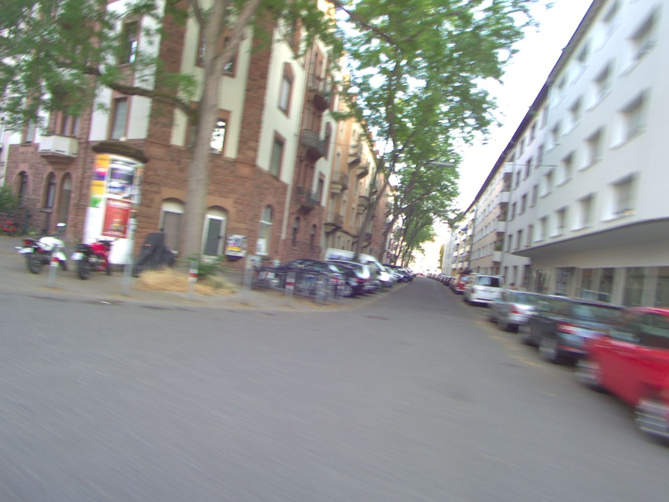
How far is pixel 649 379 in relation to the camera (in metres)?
4.76

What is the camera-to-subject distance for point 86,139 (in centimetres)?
2258

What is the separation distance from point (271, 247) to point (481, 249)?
3843 centimetres

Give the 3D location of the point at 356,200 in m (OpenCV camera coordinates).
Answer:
(2.61, -5.49, 46.76)

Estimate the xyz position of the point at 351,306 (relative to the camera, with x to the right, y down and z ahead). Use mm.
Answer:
(687, 2105, 16101)

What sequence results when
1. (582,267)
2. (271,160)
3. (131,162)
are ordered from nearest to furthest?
(131,162)
(582,267)
(271,160)

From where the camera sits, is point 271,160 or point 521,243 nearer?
point 271,160

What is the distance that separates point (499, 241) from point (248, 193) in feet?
97.9

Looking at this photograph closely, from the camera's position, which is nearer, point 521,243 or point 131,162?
point 131,162

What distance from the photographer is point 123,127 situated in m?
21.1

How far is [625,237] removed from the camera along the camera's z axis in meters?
11.9

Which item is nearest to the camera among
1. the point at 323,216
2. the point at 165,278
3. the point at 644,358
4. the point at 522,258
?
the point at 644,358

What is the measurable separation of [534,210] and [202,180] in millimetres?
23164

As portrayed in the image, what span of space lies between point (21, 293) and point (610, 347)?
1115 cm

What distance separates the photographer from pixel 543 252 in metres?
21.0

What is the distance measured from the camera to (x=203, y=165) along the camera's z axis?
1331 cm

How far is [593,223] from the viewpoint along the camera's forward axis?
16.3 m

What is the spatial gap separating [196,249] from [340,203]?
2693 centimetres

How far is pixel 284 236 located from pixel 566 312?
1977cm

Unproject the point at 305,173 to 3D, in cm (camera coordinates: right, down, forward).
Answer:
(-204, -530, 2986)

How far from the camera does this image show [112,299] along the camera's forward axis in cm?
988

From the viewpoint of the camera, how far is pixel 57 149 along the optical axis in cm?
2277

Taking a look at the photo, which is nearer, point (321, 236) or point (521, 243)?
point (521, 243)
